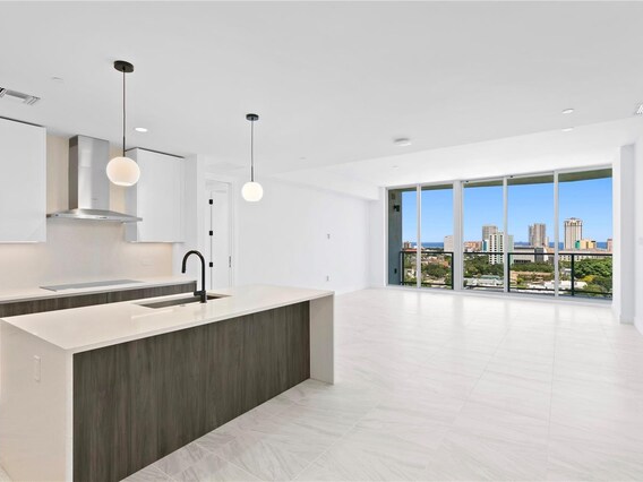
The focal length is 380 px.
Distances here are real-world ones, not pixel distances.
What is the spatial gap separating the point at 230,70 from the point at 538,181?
7749 mm

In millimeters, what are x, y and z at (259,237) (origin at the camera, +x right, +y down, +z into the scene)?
(-1094, -69, 6616)

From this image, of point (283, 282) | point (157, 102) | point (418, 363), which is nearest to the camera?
point (157, 102)

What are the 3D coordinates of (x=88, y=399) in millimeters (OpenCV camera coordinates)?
(-1221, 834, 1952)

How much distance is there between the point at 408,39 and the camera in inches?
84.5

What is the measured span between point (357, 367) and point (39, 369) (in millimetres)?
2707

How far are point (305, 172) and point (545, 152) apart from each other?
13.2 ft

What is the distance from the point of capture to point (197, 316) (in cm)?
228

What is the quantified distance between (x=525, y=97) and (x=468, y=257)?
21.0ft

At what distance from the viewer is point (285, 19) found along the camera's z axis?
76.6 inches

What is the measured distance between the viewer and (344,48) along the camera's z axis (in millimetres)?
2233

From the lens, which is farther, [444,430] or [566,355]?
[566,355]

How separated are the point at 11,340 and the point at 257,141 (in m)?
2.98

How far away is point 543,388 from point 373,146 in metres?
3.06

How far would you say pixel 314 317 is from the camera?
139 inches

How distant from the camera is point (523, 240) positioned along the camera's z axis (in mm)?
8299

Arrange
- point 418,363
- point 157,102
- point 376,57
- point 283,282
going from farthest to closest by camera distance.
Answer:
1. point 283,282
2. point 418,363
3. point 157,102
4. point 376,57

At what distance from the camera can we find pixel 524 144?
552 centimetres

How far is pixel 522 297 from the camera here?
320 inches

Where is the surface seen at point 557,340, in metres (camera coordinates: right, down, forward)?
(2.99, 1.26, 4.79)

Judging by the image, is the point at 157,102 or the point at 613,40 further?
the point at 157,102

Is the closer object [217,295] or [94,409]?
[94,409]

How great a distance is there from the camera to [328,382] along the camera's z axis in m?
3.38
